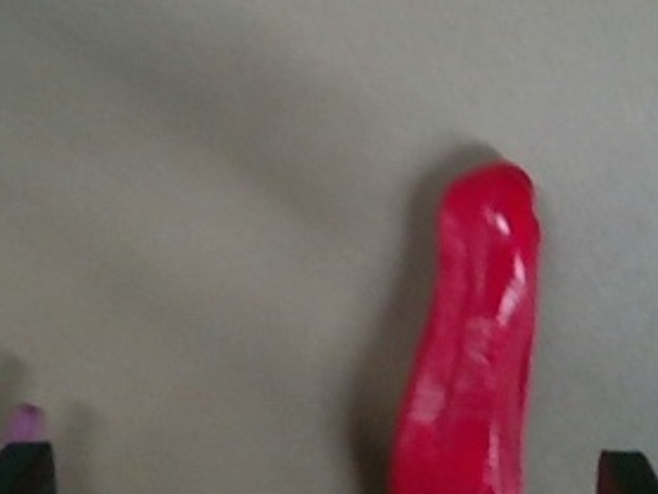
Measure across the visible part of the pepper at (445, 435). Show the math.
Actual size: about 3.1 cm
Edge pixels: (397, 435), (521, 435)
Apparent size = 521 - 397 = 124 px
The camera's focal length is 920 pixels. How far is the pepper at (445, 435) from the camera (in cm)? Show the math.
Depth = focal length * actual size / apparent size = 920 * 3.1 / 124 = 23.0 cm
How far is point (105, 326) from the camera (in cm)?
25.6
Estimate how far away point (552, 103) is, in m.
0.253
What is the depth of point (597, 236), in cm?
26.0
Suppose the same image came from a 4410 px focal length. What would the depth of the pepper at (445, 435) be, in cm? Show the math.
Depth = focal length * actual size / apparent size = 4410 * 3.1 / 124 = 110.2 cm
